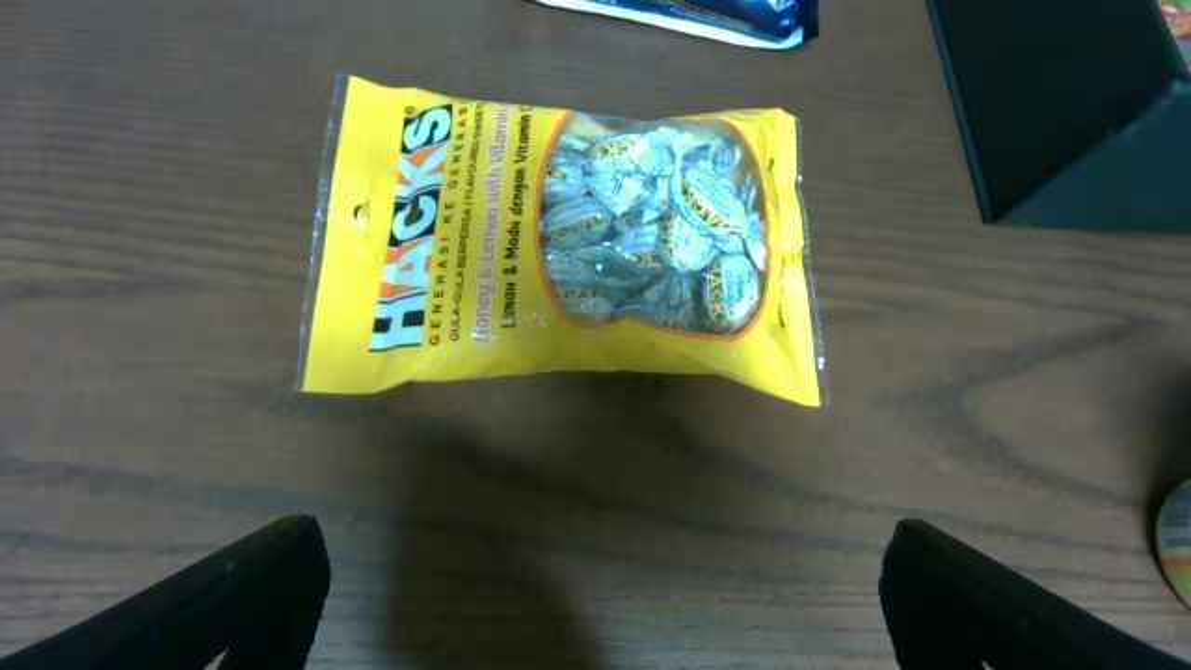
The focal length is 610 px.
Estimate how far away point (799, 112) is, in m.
0.257
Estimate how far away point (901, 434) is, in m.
0.211
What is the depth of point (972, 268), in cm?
23.7
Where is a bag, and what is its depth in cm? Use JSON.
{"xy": [548, 241], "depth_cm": 18.6}
